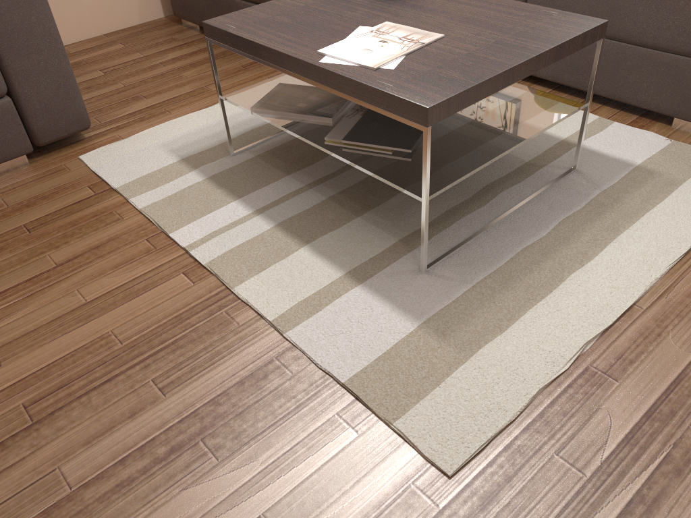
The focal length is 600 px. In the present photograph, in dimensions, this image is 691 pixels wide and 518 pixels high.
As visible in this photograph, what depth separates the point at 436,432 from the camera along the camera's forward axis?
1409 mm

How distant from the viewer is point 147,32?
392cm

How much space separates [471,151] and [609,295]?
60 cm

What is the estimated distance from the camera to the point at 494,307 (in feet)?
5.66

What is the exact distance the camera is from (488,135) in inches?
77.9

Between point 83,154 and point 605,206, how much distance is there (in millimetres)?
2140

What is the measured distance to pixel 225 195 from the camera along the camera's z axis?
2284mm

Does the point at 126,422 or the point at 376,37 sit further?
the point at 376,37

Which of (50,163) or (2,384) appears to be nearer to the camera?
(2,384)

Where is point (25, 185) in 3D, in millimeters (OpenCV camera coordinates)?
(-1312, -304, 2458)

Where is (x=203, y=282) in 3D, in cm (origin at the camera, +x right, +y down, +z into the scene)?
(-45, 8, 190)

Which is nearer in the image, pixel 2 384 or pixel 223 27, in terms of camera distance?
pixel 2 384

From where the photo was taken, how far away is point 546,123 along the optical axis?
2.02 m

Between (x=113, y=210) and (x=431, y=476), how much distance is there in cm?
157

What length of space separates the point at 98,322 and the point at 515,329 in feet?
4.00

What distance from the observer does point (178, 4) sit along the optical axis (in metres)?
3.85

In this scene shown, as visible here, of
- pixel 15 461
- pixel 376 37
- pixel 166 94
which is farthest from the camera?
pixel 166 94

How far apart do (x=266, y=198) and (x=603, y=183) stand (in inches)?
48.8

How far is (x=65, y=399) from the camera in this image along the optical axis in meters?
1.57

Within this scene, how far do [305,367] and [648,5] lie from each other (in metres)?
1.94

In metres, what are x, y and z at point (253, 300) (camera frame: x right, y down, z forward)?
(-0.28, 0.13, 1.81)

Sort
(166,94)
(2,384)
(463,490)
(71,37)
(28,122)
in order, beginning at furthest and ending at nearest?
(71,37), (166,94), (28,122), (2,384), (463,490)

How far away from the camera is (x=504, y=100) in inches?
85.8
